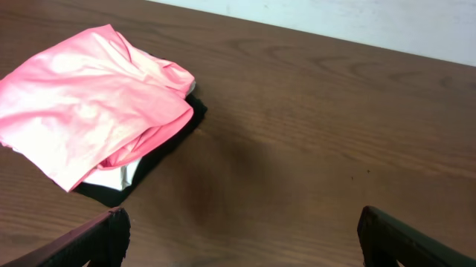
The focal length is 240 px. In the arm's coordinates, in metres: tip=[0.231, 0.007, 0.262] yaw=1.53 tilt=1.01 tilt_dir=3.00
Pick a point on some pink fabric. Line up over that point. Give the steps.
Pink fabric: at (94, 107)
Spot straight below the gripper: (206, 261)
Gap right in the picture: about -0.155 m
Gap up in the picture: about 0.159 m
Picture right, in the arm's axes = (cos(yaw), sin(yaw)) = (cos(1.53), sin(1.53)) = (0.041, 0.999)
Picture up, in the arm's axes = (-sin(yaw), cos(yaw)) = (-0.999, 0.041)
Move = gap right * picture right + gap up * picture up = -0.155 * (0.041, 0.999) + 0.159 * (-0.999, 0.041) = (-0.165, -0.148) m
New position = tip + move = (0.231, 0.007) + (-0.165, -0.148) = (0.066, -0.141) m
Distance to move = sqrt((-0.165)^2 + (-0.148)^2) = 0.222 m
Lined up before the move (within 0.02 m)? 0.222 >= 0.02, so no
